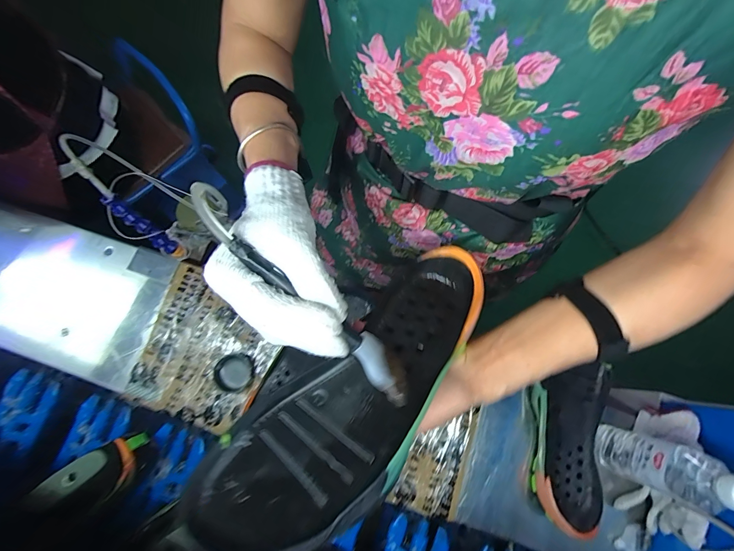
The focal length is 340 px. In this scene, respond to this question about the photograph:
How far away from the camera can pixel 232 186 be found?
1.254 meters

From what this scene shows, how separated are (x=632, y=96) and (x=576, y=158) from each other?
4.1 centimetres

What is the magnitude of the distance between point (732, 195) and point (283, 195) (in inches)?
12.04

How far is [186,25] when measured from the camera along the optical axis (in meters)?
1.063

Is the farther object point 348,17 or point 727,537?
point 727,537

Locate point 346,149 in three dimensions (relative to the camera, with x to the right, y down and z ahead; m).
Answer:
(-0.025, -0.156, 0.414)

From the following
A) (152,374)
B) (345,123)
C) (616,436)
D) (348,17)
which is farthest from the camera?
(152,374)

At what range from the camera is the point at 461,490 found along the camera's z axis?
51.8cm

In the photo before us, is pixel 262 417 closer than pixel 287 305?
No

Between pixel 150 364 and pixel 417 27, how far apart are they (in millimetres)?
624

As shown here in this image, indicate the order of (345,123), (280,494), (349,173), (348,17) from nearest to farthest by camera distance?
(348,17)
(280,494)
(345,123)
(349,173)

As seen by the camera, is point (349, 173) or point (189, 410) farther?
point (189, 410)

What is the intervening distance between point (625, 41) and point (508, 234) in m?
0.224

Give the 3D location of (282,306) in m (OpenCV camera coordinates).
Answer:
(-0.055, 0.021, 0.220)

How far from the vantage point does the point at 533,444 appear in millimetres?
540

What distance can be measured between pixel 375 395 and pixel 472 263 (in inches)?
5.75

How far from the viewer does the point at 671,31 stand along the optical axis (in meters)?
0.135

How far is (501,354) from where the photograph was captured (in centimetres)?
30.2

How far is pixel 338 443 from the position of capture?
257 millimetres

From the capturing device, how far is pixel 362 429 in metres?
0.260

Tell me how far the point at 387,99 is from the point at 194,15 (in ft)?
4.234

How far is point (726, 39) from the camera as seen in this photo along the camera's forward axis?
0.136 meters

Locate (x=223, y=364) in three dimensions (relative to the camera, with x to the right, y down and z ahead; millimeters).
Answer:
(-237, 147, 553)
